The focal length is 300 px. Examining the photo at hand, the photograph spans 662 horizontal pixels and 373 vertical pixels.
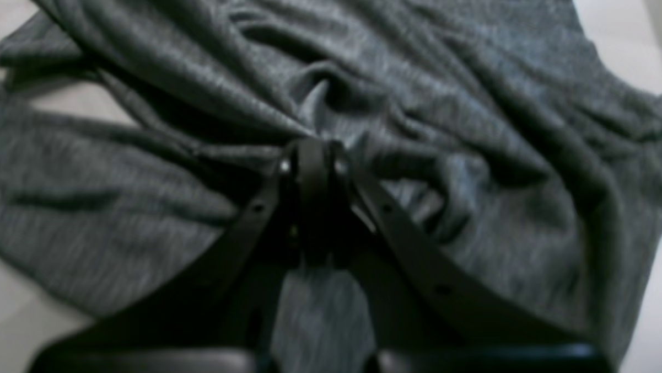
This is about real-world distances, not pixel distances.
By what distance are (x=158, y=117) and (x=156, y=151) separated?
22 millimetres

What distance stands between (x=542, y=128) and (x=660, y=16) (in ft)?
0.703

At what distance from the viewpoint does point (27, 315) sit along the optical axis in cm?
13.1

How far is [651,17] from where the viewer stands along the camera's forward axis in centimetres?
25.7

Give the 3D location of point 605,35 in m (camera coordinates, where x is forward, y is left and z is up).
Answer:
(0.242, -0.220, 0.121)

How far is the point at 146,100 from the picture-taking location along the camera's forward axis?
167 mm

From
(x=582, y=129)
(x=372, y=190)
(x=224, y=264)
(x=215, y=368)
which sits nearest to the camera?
(x=215, y=368)

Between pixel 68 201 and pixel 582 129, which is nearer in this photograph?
pixel 68 201

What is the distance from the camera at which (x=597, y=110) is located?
18.7cm

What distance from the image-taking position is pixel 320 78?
0.183m

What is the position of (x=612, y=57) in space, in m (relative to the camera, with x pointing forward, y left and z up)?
(0.231, -0.215, 0.099)

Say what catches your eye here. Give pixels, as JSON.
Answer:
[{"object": "t-shirt", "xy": [413, 86]}]

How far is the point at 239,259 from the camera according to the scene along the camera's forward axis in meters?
0.065

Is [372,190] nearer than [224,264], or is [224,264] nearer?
[224,264]

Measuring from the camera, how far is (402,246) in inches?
2.75

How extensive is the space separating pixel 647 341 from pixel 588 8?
0.262 m

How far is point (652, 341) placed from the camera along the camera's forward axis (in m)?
0.142

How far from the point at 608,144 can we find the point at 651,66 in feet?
0.385
